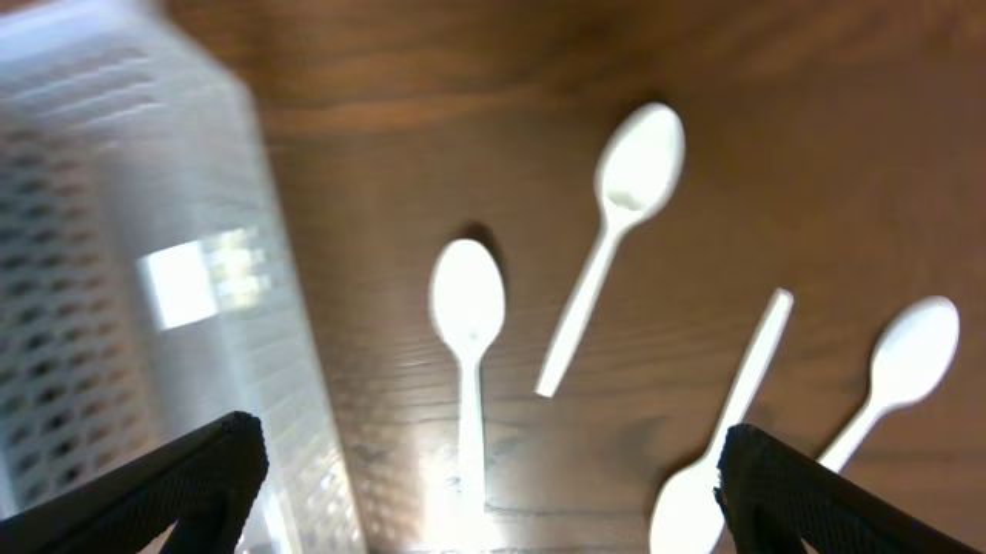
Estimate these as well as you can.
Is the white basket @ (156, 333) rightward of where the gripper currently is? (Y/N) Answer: N
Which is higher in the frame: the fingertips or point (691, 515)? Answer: the fingertips
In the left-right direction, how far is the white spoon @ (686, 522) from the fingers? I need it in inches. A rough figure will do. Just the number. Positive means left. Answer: -4
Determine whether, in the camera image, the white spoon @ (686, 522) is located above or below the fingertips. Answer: below
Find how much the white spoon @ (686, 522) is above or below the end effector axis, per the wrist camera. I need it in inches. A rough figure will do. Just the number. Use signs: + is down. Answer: 7
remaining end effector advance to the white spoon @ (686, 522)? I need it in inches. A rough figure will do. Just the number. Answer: 5
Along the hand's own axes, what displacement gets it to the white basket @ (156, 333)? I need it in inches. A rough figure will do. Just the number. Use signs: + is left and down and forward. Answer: (8, 3, 7)
